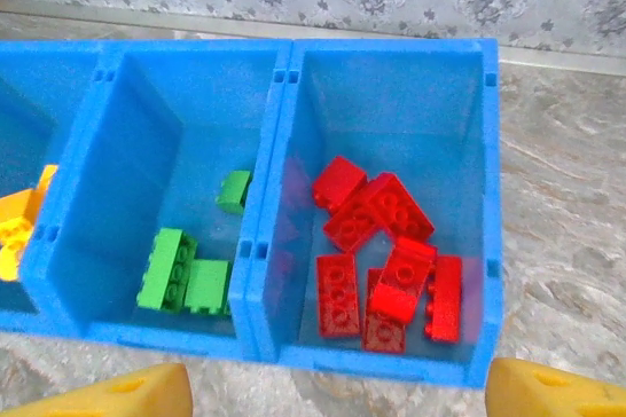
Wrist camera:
Is the gripper going to be short of the green brick at (165, 278) even after moving 11 cm in the direction it points? Yes
How far would my fingertips travel in a straight line to get to the blue bin at (145, 124)? Roughly 37.2 cm
Need the left-right offset of the green brick at (165, 278) wrt the fingertips. Left by 13.1 cm
